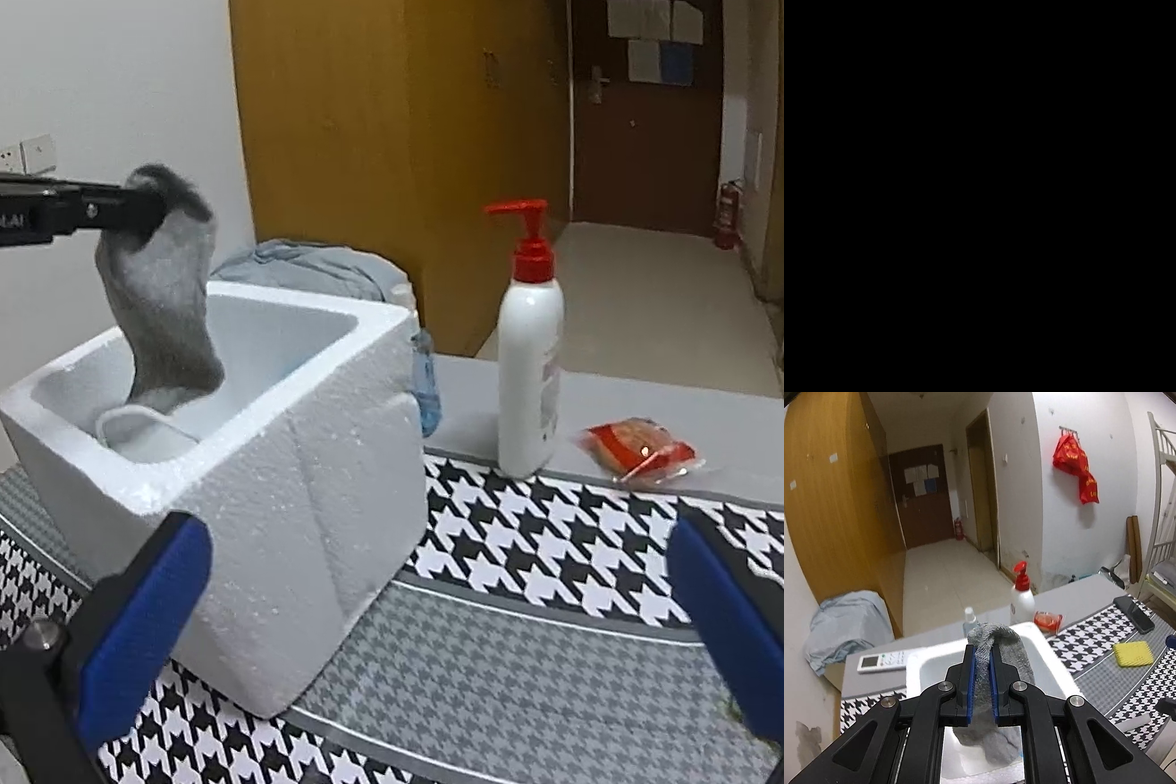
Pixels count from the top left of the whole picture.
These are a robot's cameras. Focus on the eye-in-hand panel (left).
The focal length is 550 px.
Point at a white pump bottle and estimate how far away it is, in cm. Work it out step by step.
Location: (531, 350)
Edges: (497, 339), (562, 337)
Apparent size = sqrt((562 - 497)^2 + (339 - 337)^2) = 65 px
Physical size ≈ 4.5 cm
Depth = focal length * physical size / apparent size = 550 * 4.5 / 65 = 38.1 cm
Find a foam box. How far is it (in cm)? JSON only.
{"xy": [274, 511], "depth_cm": 21.2}
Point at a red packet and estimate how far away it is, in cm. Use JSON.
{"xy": [642, 453], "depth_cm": 38.5}
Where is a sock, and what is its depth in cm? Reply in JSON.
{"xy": [168, 304], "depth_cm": 22.3}
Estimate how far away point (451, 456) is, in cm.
43.6
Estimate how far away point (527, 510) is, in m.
0.374
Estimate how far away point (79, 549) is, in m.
0.251
